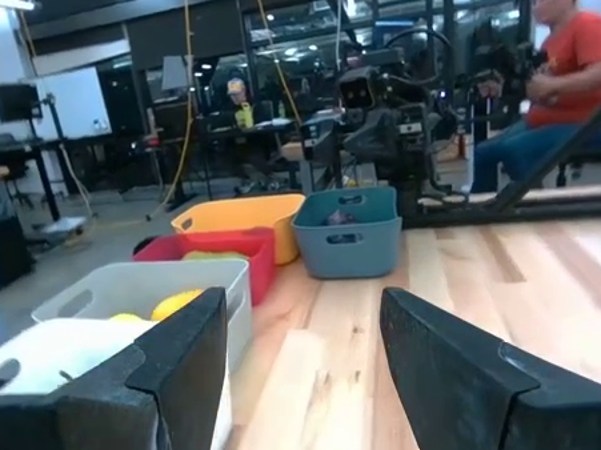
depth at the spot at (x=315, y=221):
28 inches.
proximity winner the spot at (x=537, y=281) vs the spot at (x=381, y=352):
The spot at (x=381, y=352).
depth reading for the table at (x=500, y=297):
19 inches.
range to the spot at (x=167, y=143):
150 inches.
